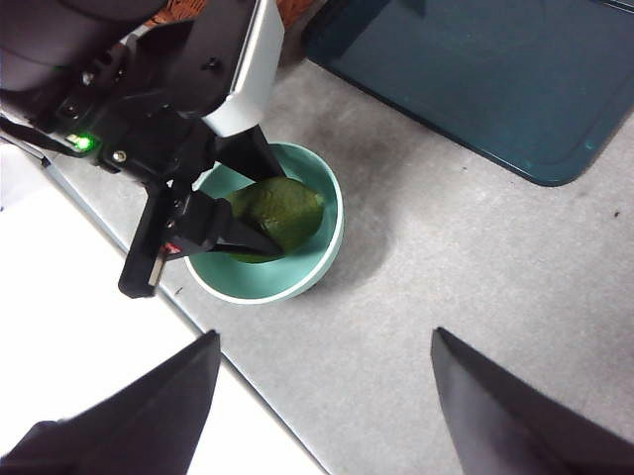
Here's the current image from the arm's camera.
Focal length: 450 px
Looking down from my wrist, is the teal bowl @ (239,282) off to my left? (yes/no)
Yes

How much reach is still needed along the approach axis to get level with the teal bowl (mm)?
186

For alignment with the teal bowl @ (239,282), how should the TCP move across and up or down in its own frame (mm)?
left 63, down 77

